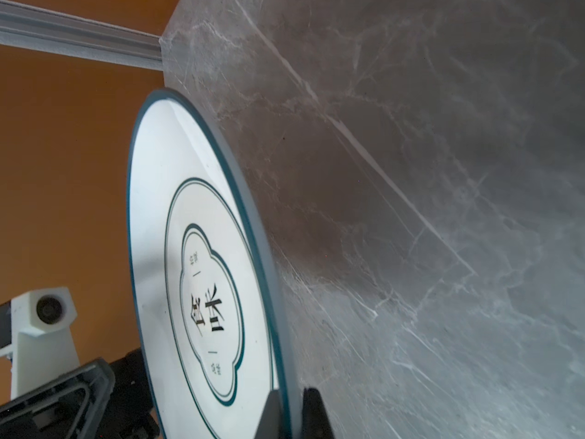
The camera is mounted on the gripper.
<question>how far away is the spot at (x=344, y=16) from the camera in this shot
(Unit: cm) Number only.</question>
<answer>20.5</answer>
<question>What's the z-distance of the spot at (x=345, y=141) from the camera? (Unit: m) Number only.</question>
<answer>0.211</answer>
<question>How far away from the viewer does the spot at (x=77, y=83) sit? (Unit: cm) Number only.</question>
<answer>52.5</answer>
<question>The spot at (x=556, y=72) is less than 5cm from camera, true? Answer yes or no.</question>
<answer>No</answer>
